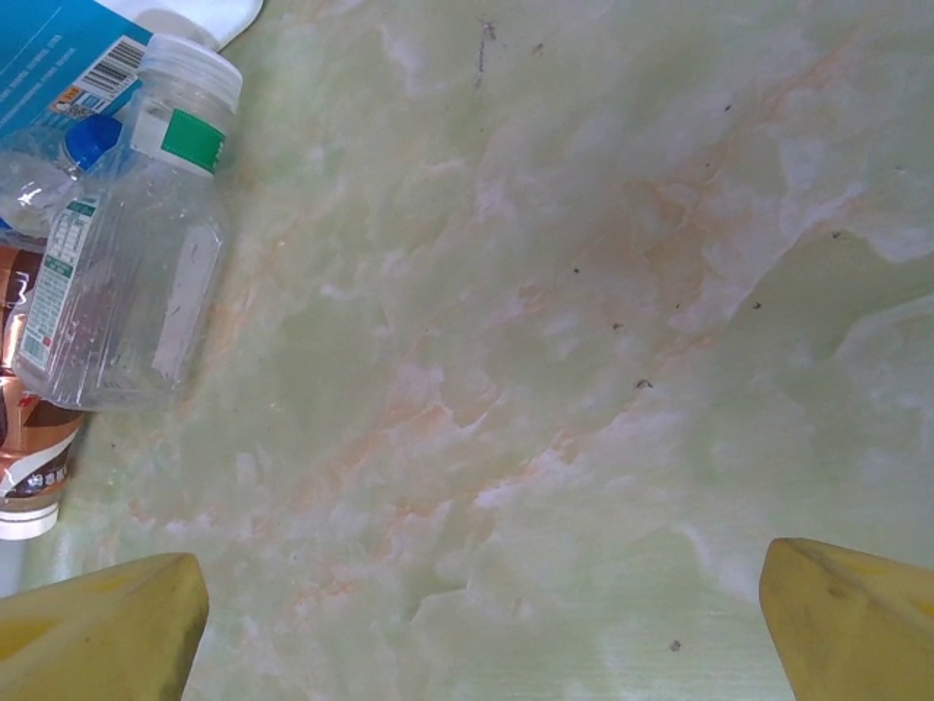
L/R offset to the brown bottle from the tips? left: 22.6 centimetres
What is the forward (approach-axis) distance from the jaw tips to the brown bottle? roughly 17.7 centimetres
